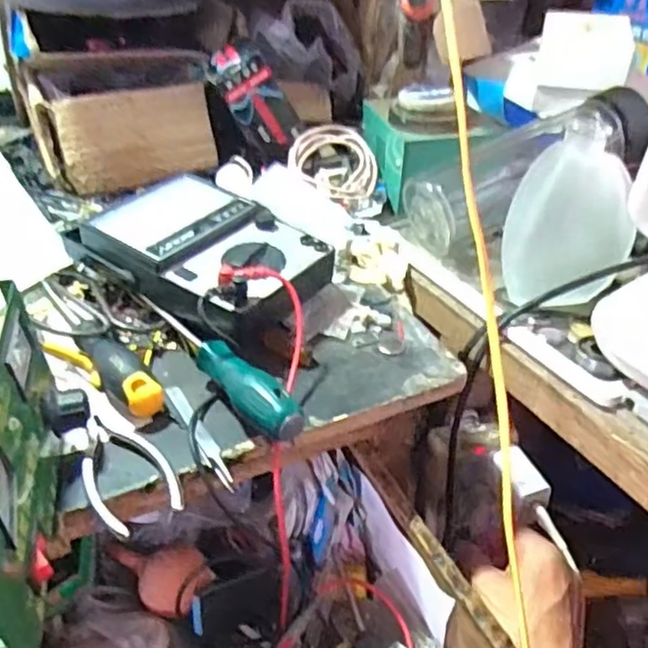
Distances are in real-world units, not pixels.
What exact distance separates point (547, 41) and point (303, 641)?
23.21 inches

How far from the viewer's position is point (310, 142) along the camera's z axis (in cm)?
63.0

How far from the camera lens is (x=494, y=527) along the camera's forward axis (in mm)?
524

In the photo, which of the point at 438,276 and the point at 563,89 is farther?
the point at 563,89

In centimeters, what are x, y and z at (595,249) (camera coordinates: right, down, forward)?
(19.4, -5.3, 47.3)

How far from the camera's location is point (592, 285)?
19.76 inches

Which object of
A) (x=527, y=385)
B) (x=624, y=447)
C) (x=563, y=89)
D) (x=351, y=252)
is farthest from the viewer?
(x=563, y=89)

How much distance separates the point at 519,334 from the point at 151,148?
38.3 centimetres

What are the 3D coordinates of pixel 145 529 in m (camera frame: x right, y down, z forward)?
(-0.141, 0.162, 0.522)

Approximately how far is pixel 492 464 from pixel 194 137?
408mm

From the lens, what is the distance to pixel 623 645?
0.66 meters

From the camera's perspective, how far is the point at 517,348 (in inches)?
18.20

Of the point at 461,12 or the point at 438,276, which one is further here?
the point at 461,12

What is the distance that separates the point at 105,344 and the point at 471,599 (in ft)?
0.94

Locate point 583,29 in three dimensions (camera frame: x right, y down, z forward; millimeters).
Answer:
(259, -294, 663)

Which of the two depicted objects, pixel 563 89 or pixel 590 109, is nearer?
pixel 590 109

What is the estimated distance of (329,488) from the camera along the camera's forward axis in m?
0.50

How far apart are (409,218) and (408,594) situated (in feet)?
0.99

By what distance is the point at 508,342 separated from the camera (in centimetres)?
46.8

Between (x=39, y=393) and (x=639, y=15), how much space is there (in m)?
0.83

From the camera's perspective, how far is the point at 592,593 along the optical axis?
68.6 centimetres

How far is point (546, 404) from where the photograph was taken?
44.5 cm

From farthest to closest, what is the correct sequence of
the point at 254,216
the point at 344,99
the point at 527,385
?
1. the point at 344,99
2. the point at 254,216
3. the point at 527,385
